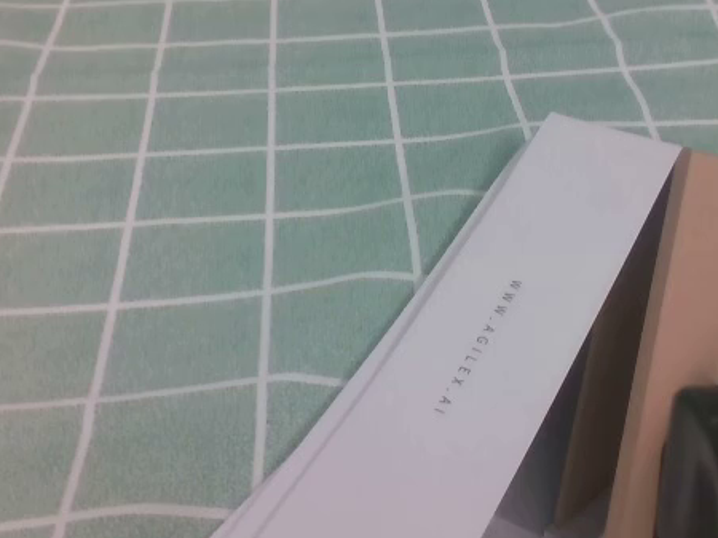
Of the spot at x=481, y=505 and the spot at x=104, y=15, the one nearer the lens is the spot at x=481, y=505.
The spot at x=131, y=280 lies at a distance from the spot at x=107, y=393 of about 0.05 metres.
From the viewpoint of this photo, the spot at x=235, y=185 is 0.36 metres away.
